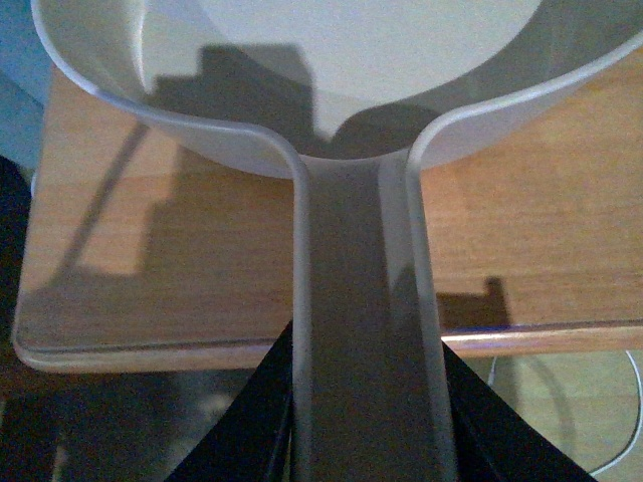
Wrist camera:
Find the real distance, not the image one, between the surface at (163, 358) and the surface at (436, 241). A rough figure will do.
12 centimetres
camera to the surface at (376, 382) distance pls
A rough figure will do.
8 centimetres
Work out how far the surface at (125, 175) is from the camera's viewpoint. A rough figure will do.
17 centimetres
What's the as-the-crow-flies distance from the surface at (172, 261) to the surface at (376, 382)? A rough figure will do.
11 centimetres
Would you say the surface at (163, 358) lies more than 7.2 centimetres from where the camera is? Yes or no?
yes
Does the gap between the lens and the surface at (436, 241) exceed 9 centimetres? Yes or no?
yes
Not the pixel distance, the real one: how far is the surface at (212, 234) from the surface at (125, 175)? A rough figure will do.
5 centimetres
